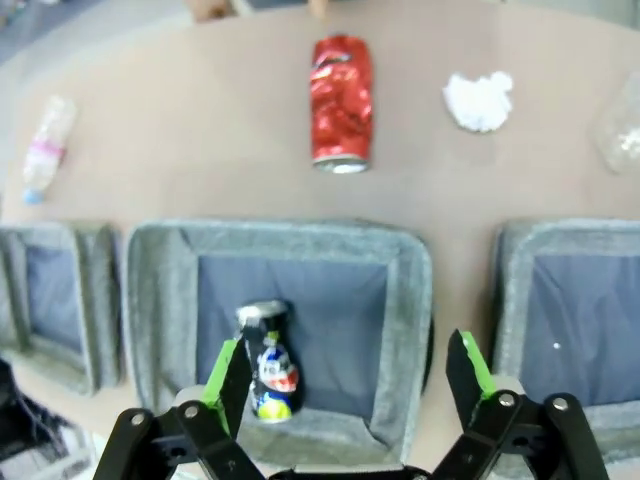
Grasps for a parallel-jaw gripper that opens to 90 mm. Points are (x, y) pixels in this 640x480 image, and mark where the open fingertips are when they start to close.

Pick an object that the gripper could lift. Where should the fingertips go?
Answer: [[436, 84], [513, 122]]

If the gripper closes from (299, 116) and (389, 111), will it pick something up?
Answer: Yes

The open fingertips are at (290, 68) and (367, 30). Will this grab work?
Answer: No

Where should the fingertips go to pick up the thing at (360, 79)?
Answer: [[305, 107], [382, 105]]

